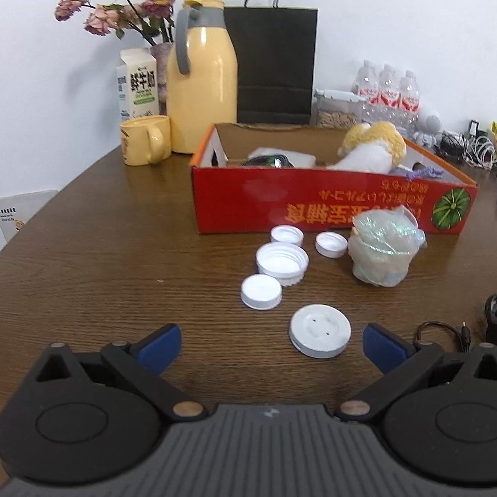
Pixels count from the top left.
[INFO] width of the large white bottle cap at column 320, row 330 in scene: 4.0 cm
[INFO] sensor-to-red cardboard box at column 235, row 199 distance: 25.8 cm
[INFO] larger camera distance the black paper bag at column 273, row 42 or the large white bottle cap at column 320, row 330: the black paper bag
